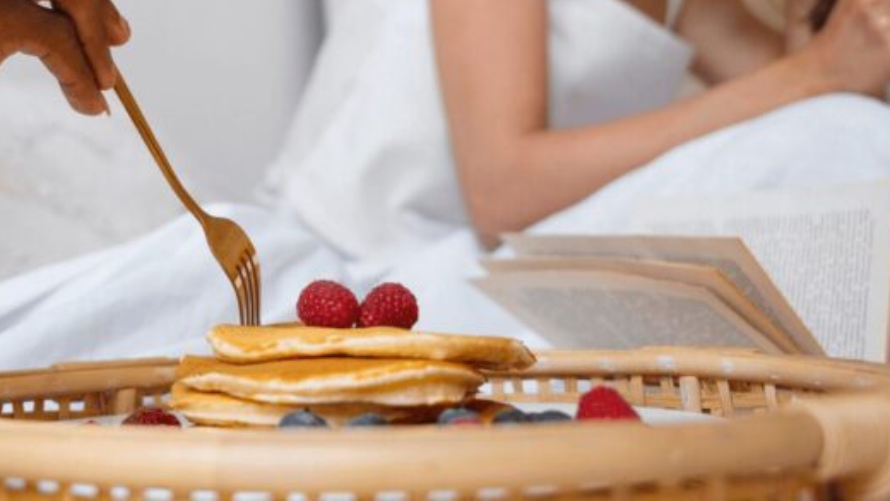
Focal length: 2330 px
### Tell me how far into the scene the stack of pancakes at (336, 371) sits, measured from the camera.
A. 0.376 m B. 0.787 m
B

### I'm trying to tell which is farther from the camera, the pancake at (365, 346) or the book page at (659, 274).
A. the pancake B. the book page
B

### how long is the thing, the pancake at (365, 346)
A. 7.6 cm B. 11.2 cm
B

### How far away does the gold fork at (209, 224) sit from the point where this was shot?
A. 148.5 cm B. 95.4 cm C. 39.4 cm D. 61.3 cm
B

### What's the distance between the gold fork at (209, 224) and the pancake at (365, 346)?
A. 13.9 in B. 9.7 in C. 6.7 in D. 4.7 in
C

